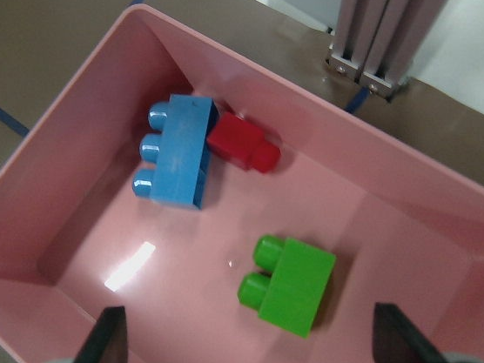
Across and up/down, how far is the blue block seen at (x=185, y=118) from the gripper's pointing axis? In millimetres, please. left by 40; up by 84
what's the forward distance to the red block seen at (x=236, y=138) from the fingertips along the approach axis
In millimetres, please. 182
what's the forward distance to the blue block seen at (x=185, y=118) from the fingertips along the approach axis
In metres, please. 0.190
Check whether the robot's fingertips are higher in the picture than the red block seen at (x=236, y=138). no
